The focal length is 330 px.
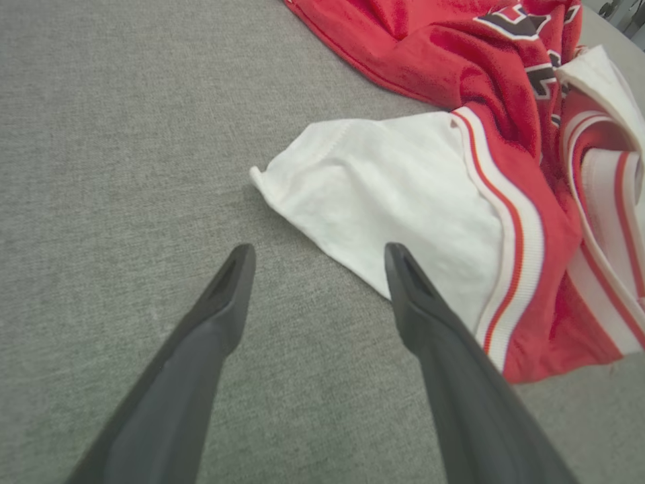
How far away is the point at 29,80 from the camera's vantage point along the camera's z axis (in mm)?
138

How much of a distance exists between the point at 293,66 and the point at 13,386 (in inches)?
7.60

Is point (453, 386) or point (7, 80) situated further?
point (7, 80)

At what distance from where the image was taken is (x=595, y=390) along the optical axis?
0.163 meters

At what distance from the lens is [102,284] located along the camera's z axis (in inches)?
4.43

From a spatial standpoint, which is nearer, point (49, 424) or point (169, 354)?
point (169, 354)

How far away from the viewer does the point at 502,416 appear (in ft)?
0.189

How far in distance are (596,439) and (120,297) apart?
215 millimetres

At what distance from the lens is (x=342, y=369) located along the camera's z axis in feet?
0.417

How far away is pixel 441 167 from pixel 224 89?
11.6cm

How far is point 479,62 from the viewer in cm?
19.0

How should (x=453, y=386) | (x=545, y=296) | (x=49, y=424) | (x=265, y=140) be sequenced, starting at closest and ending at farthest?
1. (x=453, y=386)
2. (x=49, y=424)
3. (x=545, y=296)
4. (x=265, y=140)

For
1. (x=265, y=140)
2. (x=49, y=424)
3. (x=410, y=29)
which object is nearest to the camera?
(x=49, y=424)

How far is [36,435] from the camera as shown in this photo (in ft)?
0.303

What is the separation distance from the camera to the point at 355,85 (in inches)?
7.65

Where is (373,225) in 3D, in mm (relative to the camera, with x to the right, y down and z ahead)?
(22, -7, 141)

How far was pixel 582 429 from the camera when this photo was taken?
0.153 meters

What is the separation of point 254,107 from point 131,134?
0.060 meters

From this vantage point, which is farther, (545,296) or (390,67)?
(390,67)

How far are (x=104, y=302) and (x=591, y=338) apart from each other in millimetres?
195

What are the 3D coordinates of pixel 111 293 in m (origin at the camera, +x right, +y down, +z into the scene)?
(-0.075, 0.018, 0.112)

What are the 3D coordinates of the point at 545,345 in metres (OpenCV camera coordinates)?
(0.094, 0.044, 0.142)

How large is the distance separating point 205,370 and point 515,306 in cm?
11.9
